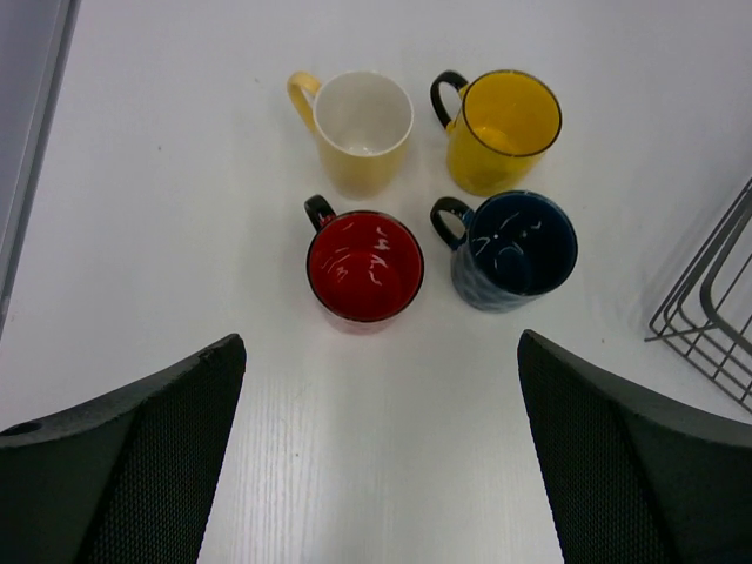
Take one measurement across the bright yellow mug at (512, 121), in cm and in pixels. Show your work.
Physical span ~ 9.7 cm
Opposite edges: (450, 137), (559, 110)
Apparent span = sqrt((559 - 450)**2 + (137 - 110)**2) = 112 px
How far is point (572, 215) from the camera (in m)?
0.466
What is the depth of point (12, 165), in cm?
45.5
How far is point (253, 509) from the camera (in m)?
0.373
